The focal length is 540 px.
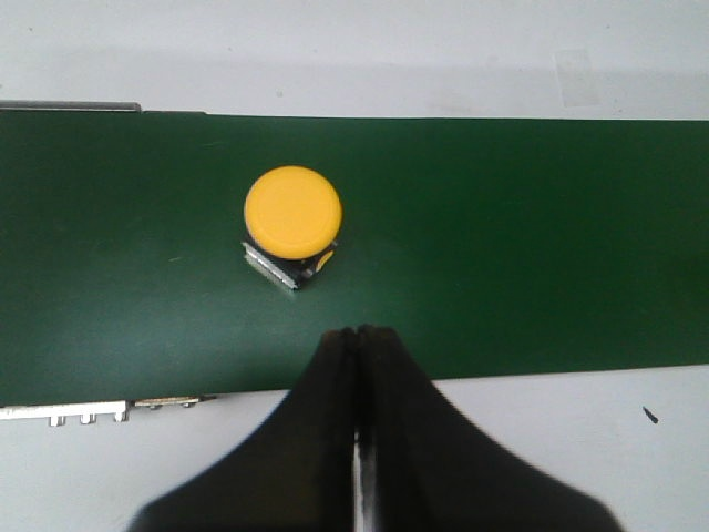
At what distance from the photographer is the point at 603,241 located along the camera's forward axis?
0.313 m

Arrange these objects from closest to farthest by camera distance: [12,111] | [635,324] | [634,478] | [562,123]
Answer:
1. [12,111]
2. [635,324]
3. [562,123]
4. [634,478]

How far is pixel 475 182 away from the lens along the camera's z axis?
0.310 metres

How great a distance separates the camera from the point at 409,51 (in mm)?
402

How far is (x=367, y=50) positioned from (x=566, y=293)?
0.726 feet

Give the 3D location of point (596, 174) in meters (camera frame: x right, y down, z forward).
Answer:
(0.142, -0.039, 0.323)

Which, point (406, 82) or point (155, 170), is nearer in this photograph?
point (155, 170)

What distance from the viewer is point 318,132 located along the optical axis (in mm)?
303

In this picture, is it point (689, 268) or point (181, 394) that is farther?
point (689, 268)

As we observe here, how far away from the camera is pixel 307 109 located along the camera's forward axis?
0.379 m

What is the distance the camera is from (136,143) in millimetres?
287

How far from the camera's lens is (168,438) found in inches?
12.53

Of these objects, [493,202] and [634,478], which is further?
[634,478]

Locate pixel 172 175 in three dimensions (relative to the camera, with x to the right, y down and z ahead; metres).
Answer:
(-0.096, -0.034, 0.286)

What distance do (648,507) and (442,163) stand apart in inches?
10.15

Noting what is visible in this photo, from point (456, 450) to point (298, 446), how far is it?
0.021 meters

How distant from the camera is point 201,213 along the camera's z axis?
0.284m

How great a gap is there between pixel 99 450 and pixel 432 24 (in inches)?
14.20

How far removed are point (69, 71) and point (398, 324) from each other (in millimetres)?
271

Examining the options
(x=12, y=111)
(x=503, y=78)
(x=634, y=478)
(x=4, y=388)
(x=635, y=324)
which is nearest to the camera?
(x=4, y=388)

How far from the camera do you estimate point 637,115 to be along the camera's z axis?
1.375 ft

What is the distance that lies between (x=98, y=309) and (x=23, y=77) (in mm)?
188

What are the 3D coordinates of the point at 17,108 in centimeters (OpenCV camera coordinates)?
(-17.3, -6.8, 28.1)
